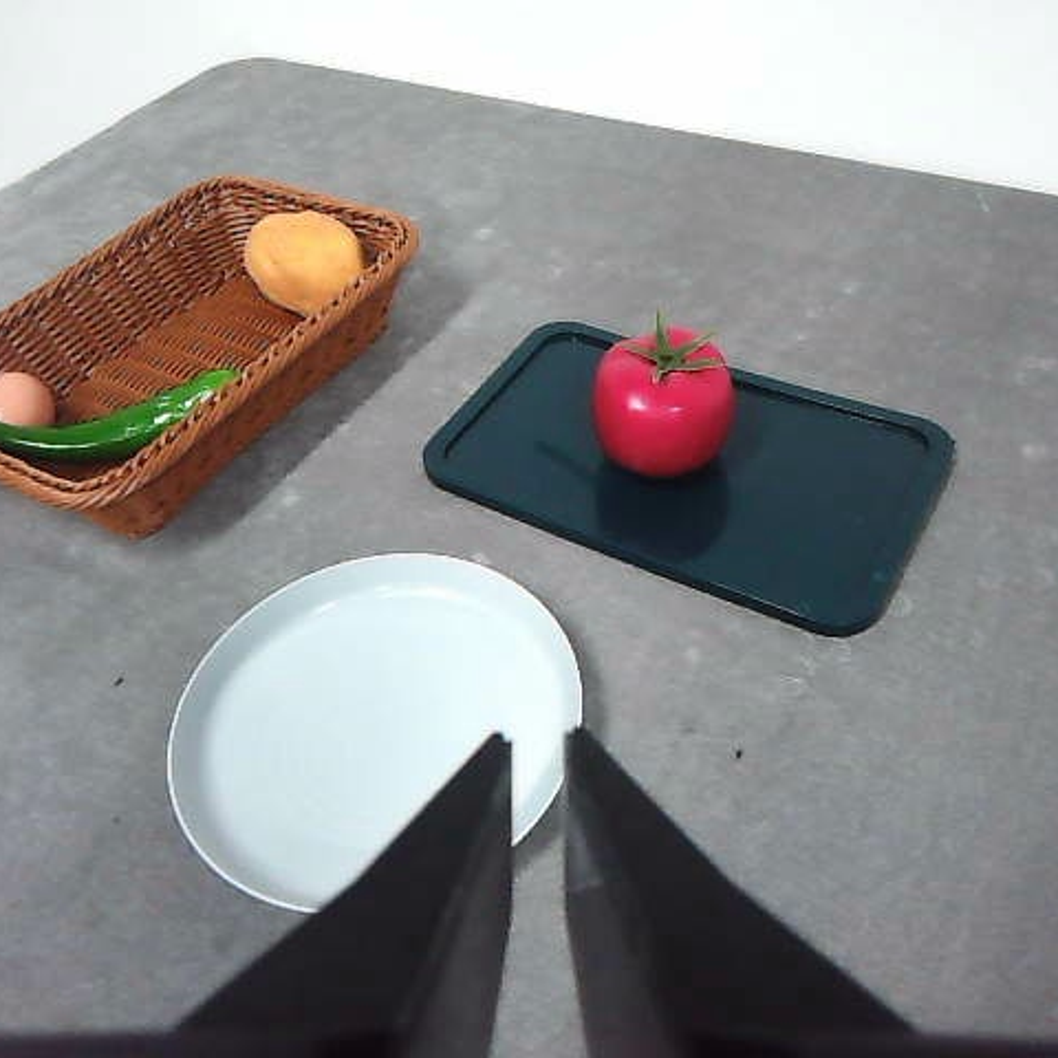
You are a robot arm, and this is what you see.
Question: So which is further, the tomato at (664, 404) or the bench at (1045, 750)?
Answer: the tomato

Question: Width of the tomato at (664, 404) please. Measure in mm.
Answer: 73mm

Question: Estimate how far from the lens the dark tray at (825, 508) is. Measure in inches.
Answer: 20.6in

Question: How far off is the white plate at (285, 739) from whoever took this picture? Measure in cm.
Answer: 45.5cm

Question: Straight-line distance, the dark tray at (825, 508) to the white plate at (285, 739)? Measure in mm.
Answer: 296mm

